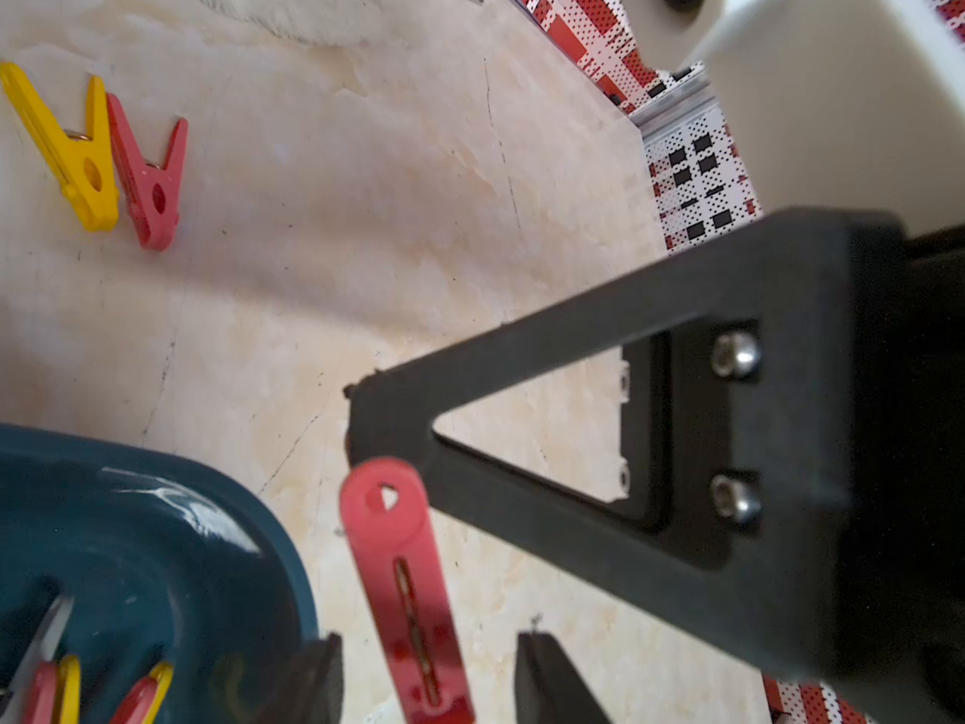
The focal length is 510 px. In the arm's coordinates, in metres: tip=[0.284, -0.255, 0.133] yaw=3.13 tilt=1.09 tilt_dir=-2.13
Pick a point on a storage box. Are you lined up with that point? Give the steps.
Storage box: at (203, 474)
Going straight down, the gripper lands at: (200, 636)
Offset right in the picture: about -0.025 m
Offset up in the picture: about 0.038 m
Picture right, in the arm's axes = (cos(yaw), sin(yaw)) = (cos(3.13), sin(3.13)) = (-1.000, 0.012)
Picture up, in the arm's axes = (-sin(yaw), cos(yaw)) = (-0.012, -1.000)
Move = offset right * picture right + offset up * picture up = -0.025 * (-1.000, 0.012) + 0.038 * (-0.012, -1.000) = (0.025, -0.038) m
Goal = tip + move = (0.284, -0.255) + (0.025, -0.038) = (0.309, -0.293) m
Distance to move = sqrt(0.025^2 + (-0.038)^2) = 0.045 m
Lined up (within 0.02 m)? 0.045 >= 0.02, so no
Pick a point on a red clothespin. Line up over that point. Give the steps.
Red clothespin: at (404, 601)
Going straight down, the gripper lands at: (200, 636)
Offset right in the picture: about -0.019 m, ignoring height (the point only appears right of the landing spot because of the viewpoint)
Offset up in the picture: about 0.010 m
Picture right, in the arm's axes = (cos(yaw), sin(yaw)) = (cos(3.13), sin(3.13)) = (-1.000, 0.012)
Picture up, in the arm's axes = (-sin(yaw), cos(yaw)) = (-0.012, -1.000)
Move = offset right * picture right + offset up * picture up = -0.019 * (-1.000, 0.012) + 0.010 * (-0.012, -1.000) = (0.019, -0.010) m
Goal = tip + move = (0.284, -0.255) + (0.019, -0.010) = (0.303, -0.265) m
Distance to move = sqrt(0.019^2 + (-0.010)^2) = 0.021 m
Lined up before moving (within 0.02 m)? 0.021 >= 0.02, so no
